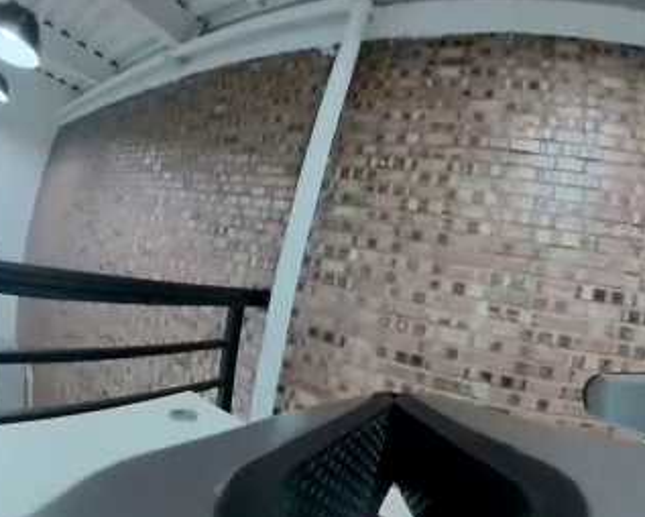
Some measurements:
What's the distance to pixel (298, 318) from the camera position? Roughly is fine. Don't use digits. One hundred forty centimetres.
Estimate the camera's range to the brick wall @ (597, 222). Roughly is fine. Don't use digits. Eighty-three centimetres.
Pixel (405, 385) is how far from the camera? Roughly is fine. Don't use digits. One hundred eleven centimetres.
